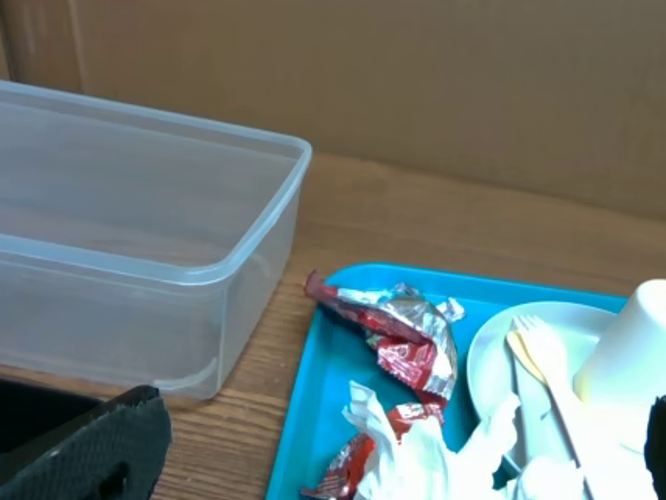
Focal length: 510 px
<question>In the wrist view, how should the gripper be shifted to sit in line with the napkin at (x=424, y=480)?</question>
<answer>1 cm right, 11 cm down</answer>
<question>How far forward must the end effector still travel before its fingertips draw even with the white cup?</question>
<answer>approximately 15 cm</answer>
<question>Looking at the image, does the white cup sit to the right of the end effector? (yes/no)</question>
<answer>yes</answer>
